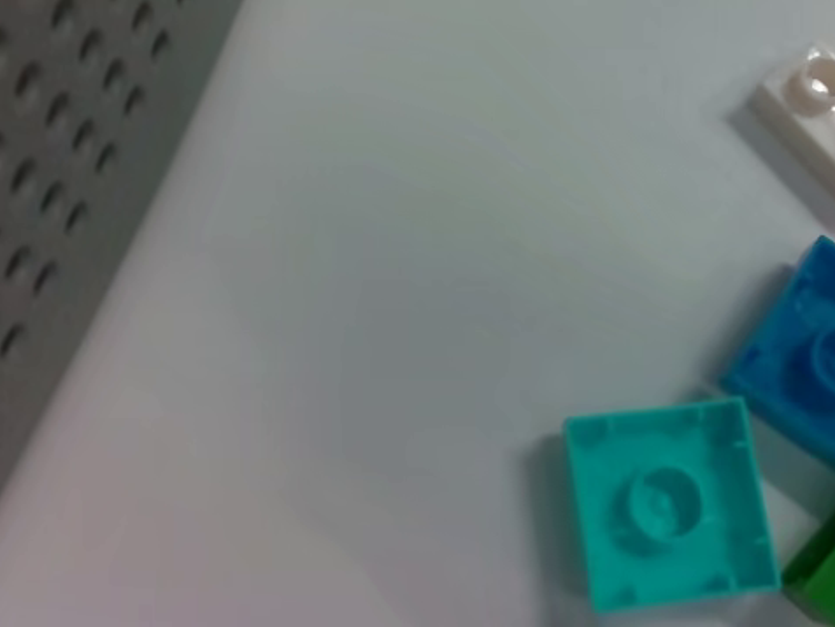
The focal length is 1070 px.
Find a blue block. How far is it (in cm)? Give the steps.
Position in the image: (672, 520)
Edges: (578, 517), (760, 491)
Size in the image = sqrt((760 - 578)^2 + (517 - 491)^2) = 184 px
Actual size: about 3.1 cm
Distance = focal length * actual size / size in the image = 1070 * 3.1 / 184 = 18.0 cm
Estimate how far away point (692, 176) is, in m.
0.20
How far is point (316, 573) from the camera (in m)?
0.18
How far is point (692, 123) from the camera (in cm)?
20.7
